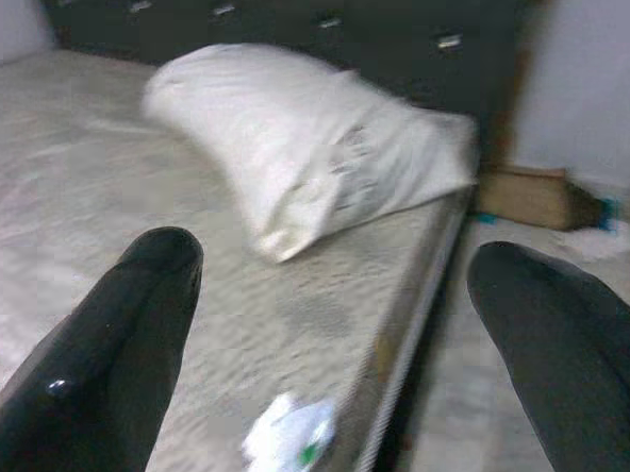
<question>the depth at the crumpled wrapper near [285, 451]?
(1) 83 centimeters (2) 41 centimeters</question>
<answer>(2)</answer>
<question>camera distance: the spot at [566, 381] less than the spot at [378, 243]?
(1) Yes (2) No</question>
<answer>(1)</answer>
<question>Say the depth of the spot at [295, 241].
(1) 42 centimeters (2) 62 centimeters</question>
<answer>(2)</answer>
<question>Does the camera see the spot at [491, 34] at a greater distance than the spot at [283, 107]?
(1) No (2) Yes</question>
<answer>(2)</answer>
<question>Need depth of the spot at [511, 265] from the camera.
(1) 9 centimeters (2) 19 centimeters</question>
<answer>(1)</answer>
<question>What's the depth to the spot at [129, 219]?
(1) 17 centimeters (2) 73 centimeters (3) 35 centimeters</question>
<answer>(2)</answer>
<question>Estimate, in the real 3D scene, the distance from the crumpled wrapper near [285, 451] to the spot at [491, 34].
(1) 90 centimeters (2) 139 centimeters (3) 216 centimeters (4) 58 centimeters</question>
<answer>(1)</answer>
